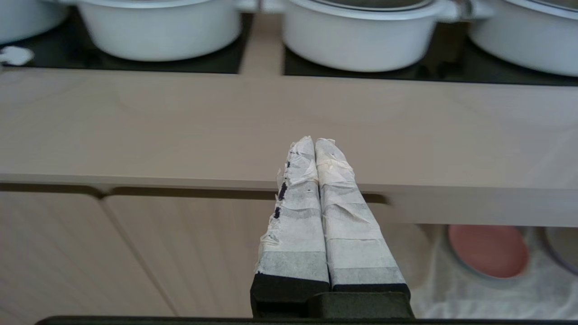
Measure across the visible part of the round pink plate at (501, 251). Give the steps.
True span: about 18.6 cm
Edge pixels: (454, 251), (528, 252)
Apparent span = sqrt((528 - 454)^2 + (252 - 251)^2) = 74 px
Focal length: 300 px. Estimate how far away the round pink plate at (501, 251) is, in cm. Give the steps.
Distance from the camera = focal length * true span / apparent span = 300 * 18.6 / 74 = 75.4 cm
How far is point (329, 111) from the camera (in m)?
0.484
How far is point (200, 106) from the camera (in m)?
0.484
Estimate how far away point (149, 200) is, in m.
0.397
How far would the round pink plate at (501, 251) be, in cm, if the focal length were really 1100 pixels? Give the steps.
Distance from the camera = focal length * true span / apparent span = 1100 * 18.6 / 74 = 276.5 cm
